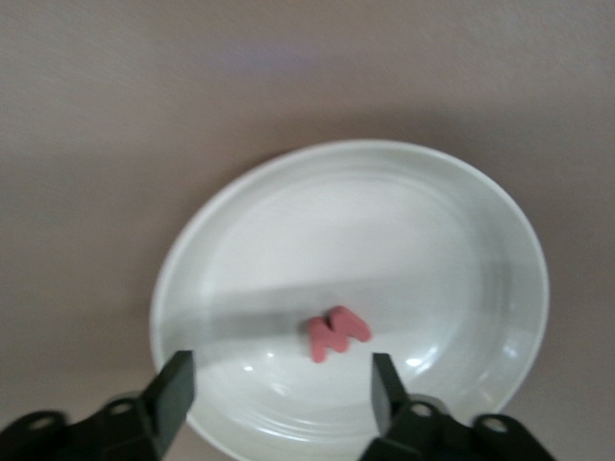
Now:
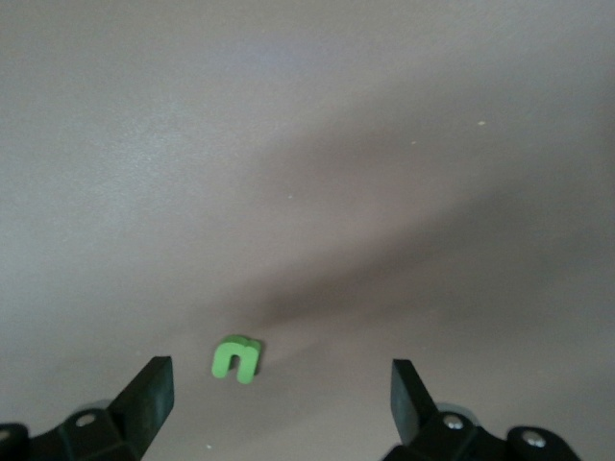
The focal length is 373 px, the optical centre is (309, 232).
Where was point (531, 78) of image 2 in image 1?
[36, 181]
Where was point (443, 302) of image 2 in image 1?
out of view
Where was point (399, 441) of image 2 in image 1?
on the gripper
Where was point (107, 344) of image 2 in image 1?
out of view
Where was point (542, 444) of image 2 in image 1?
on the gripper
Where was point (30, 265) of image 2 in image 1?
out of view
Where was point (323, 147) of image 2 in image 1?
out of view
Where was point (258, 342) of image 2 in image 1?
out of view
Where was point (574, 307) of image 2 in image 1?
[81, 393]
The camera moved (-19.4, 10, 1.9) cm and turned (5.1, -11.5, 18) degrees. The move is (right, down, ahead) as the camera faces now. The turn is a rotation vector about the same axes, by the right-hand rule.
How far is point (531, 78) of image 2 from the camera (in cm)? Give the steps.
In image 1: (36, 181)
Lens distortion: small
Corrected for the turn = (36, 181) rotated by (-5.1, 11.5, -18) degrees = (139, 284)
Parallax in x = 139 − 531 = -392 px
Pixels from centre = 139 − 309 = -170 px
Depth = (focal length × move right − pixels from centre × move ahead) / parallax = (373 × (-19.4) − (-170) × 1.9) / (-392) = (-7236.2 − (-323)) / (-392) = -6913.2 / (-392) = 17.6 cm
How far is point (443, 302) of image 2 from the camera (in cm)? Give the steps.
In image 1: out of view, so can't triangulate
Depth ≈ 20.1 cm
